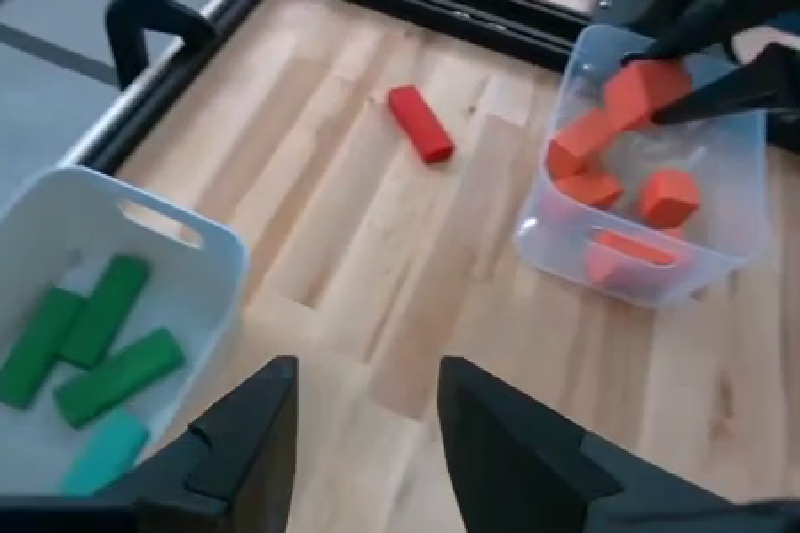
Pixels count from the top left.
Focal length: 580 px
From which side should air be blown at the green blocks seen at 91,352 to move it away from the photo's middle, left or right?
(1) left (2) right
(2)
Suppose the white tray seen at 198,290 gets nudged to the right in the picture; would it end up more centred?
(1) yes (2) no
(1)
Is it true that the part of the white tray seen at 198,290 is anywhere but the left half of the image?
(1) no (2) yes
(1)
